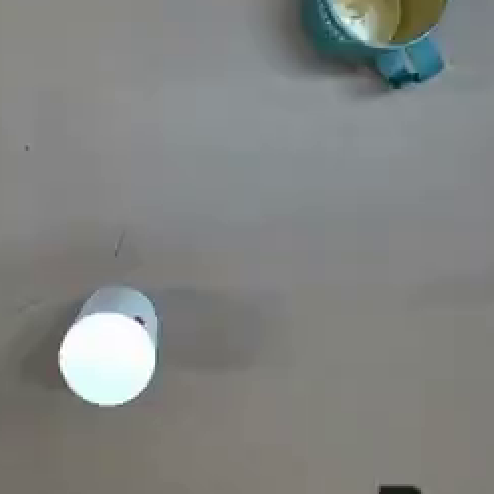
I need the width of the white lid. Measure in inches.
Approximately 2.2 in.
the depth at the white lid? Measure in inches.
18.6 in from the camera.
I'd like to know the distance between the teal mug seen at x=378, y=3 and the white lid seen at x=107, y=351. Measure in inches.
I'd say 12.3 in.
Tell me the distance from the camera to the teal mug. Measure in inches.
It's about 22.2 in away.
